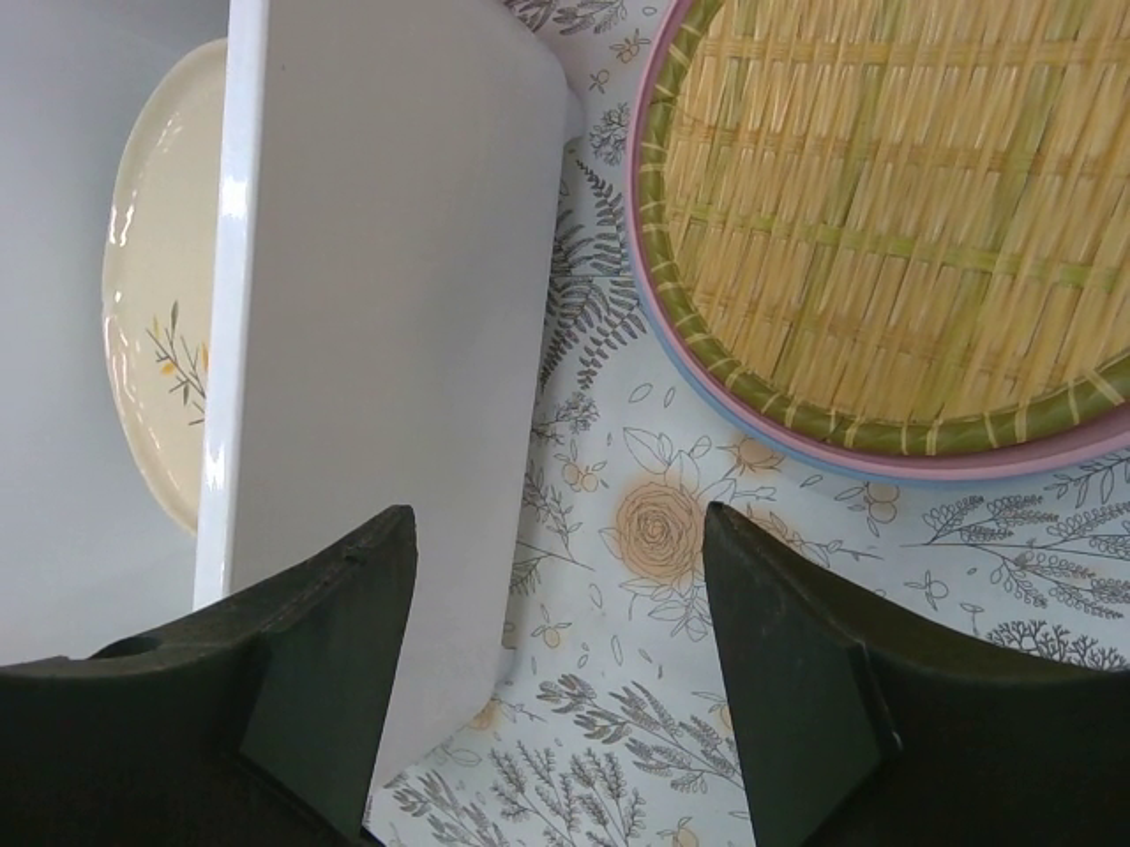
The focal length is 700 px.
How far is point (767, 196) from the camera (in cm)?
23.2
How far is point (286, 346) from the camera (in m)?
0.171
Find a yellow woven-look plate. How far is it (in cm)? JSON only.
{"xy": [919, 212], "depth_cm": 20.8}
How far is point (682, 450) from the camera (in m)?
0.278
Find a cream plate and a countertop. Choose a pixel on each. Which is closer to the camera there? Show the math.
Cream plate: pixel (149, 300), depth ≈ 33.1 cm
Countertop: pixel (671, 704), depth ≈ 28.5 cm
Depths: 28.5 < 33.1
Closer to the camera: countertop
